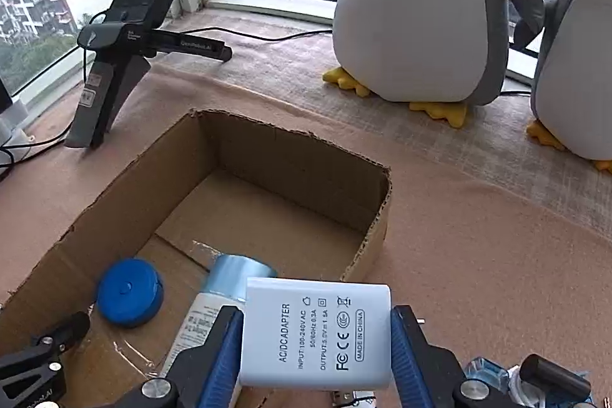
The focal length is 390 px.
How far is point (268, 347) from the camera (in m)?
0.109
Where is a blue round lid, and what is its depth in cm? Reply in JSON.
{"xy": [130, 290], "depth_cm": 24.0}
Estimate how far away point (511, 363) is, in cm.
20.6
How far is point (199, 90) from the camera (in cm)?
40.3
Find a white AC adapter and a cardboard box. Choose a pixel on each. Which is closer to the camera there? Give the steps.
White AC adapter: pixel (324, 335), depth ≈ 11.1 cm
Cardboard box: pixel (223, 184), depth ≈ 30.5 cm
Compare the depths: 11.1 < 30.5
Answer: white AC adapter
